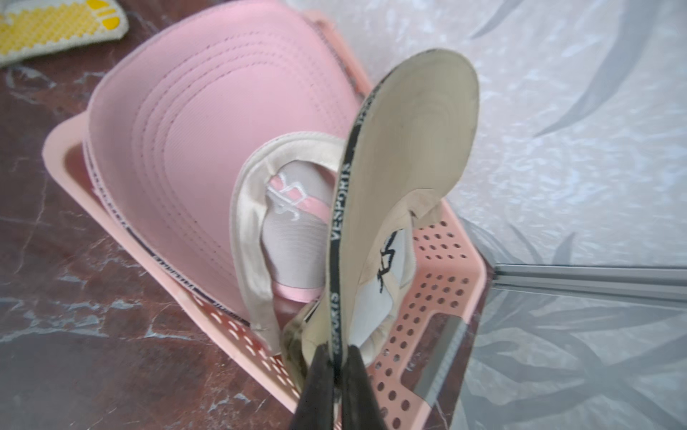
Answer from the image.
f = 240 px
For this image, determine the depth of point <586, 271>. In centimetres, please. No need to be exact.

36 centimetres

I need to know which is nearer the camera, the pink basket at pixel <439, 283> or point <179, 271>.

point <179, 271>

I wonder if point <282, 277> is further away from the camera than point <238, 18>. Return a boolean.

true

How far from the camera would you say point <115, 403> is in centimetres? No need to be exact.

17 centimetres

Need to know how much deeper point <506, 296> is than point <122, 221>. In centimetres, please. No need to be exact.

34 centimetres

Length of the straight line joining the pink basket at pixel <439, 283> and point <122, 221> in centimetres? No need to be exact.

29 centimetres

